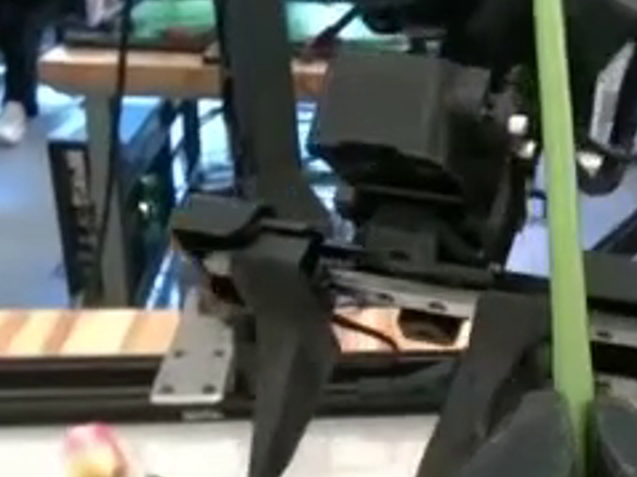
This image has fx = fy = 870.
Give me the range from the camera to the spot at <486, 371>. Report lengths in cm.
26.9 centimetres.

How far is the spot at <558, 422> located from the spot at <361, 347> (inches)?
25.0 inches.

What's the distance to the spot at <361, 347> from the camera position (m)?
0.723 metres.

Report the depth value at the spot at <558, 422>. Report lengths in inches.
3.6 inches.

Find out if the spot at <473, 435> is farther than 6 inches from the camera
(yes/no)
Yes.

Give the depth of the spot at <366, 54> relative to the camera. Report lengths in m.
0.279 metres.

